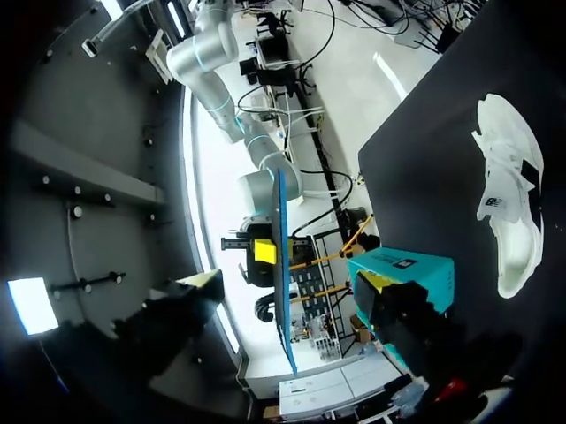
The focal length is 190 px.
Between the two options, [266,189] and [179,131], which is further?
[179,131]

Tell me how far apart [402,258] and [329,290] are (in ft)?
7.55

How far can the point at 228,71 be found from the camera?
3.47 meters

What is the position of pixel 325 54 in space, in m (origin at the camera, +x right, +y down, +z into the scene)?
(0.521, -2.078, 1.847)

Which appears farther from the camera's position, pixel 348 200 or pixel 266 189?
pixel 348 200

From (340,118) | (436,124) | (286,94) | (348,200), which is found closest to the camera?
(436,124)

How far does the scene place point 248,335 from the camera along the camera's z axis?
9.899ft

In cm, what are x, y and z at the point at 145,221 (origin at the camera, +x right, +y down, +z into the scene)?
(-240.7, 23.3, 248.5)

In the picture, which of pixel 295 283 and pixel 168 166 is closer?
pixel 295 283

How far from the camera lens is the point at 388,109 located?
1300mm

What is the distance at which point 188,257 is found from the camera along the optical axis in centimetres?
283.3

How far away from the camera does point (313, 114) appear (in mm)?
3212

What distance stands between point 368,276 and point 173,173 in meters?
3.65

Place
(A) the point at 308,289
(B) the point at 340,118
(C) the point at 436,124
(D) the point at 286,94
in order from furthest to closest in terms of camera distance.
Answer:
(D) the point at 286,94
(A) the point at 308,289
(B) the point at 340,118
(C) the point at 436,124

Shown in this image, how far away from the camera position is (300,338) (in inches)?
116.97

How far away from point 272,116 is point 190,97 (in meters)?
2.02

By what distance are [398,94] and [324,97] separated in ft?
5.52

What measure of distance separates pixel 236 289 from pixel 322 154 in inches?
117.18

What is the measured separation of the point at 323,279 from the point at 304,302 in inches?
18.43

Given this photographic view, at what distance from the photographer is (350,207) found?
2.84 m

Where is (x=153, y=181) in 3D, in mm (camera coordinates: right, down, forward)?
(-2486, -485, 2786)

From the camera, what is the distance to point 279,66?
2979mm

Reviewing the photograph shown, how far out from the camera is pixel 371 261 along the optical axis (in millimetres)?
544
